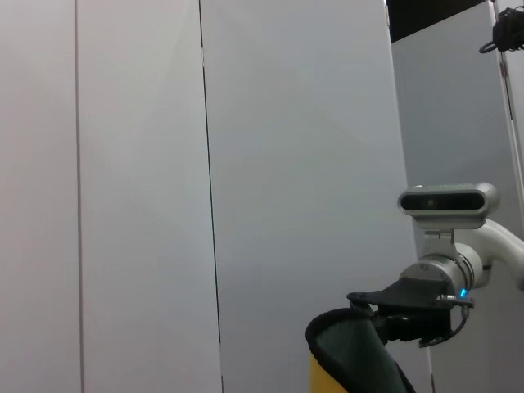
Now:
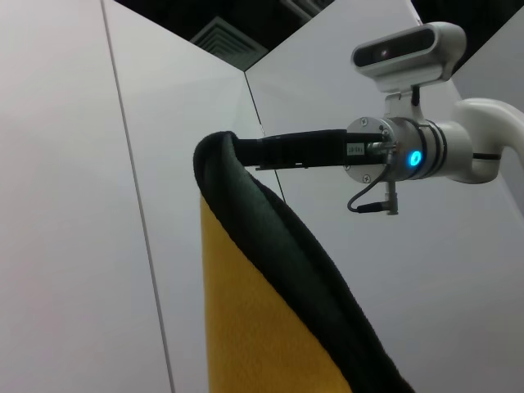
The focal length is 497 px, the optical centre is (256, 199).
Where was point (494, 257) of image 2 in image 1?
[379, 250]
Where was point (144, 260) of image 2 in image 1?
[73, 190]
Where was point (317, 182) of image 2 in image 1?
[244, 134]
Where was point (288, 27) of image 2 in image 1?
out of view
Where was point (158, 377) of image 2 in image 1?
[70, 311]
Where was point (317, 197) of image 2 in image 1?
[240, 148]
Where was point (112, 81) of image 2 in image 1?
out of view
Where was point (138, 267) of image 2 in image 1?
[67, 196]
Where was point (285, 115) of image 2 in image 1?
[229, 52]
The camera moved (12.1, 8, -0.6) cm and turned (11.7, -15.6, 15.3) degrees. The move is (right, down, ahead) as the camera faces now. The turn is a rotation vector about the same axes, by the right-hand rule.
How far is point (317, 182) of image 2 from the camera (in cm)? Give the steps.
Match in image 1: (244, 134)
Lens distortion: small
With the camera's turn undone = (244, 134) rotated by (-11.7, 15.6, -15.3) degrees = (377, 222)
Parallax in x = 377 - 317 = 60 px
Pixels from centre = 377 - 256 = 121 px
Depth = (focal length × move right - pixels from centre × move ahead) / parallax = (497 × 12.1 - 121 × (-0.6)) / 60 = (6013.7 - (-72.6)) / 60 = 6086.3 / 60 = 101.4 cm
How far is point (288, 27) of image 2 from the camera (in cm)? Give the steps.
Match in image 1: out of view, so can't triangulate
Depth by eye ≈ 301.4 cm
